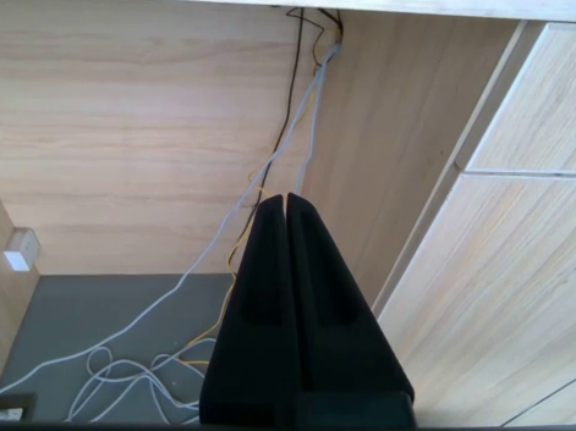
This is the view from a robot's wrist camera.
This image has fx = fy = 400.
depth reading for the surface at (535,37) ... 292 mm.
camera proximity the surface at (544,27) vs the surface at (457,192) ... The surface at (544,27).
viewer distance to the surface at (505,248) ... 463 mm.
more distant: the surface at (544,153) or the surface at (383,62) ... The surface at (383,62).
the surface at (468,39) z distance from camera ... 359 mm.
